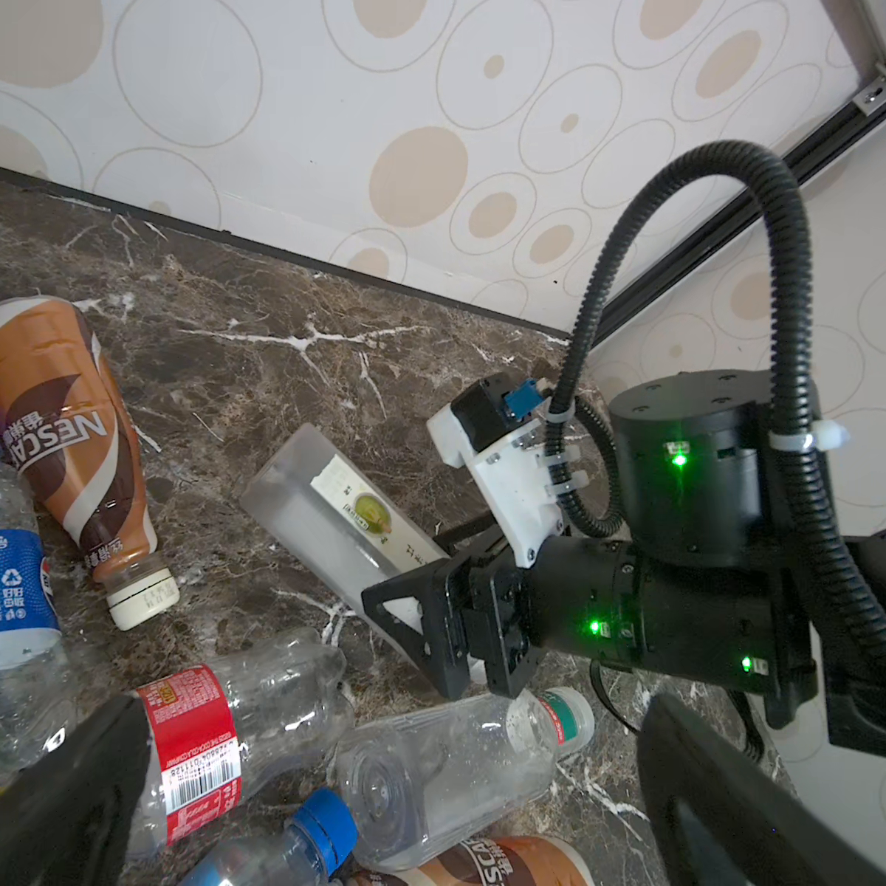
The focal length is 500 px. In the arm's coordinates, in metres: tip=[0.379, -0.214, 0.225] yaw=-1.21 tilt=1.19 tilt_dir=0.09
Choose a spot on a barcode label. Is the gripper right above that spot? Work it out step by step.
Barcode label: pixel (211, 767)
Going straight down, the gripper lands at: (171, 789)
Gap right in the image: about 0.015 m
Gap up in the image: about 0.007 m
Image right, in the arm's axes = (cos(yaw), sin(yaw)) = (cos(-1.21), sin(-1.21)) = (0.353, -0.936)
Image up, in the arm's axes = (-sin(yaw), cos(yaw)) = (0.936, 0.353)
Move = gap right * image right + gap up * image up = 0.015 * (0.353, -0.936) + 0.007 * (0.936, 0.353) = (0.012, -0.012) m
Target = tip + move = (0.379, -0.214) + (0.012, -0.012) = (0.391, -0.226) m
Distance to move = sqrt(0.012^2 + (-0.012)^2) = 0.017 m
Lined up (within 0.02 m)? 0.017 < 0.02, so yes
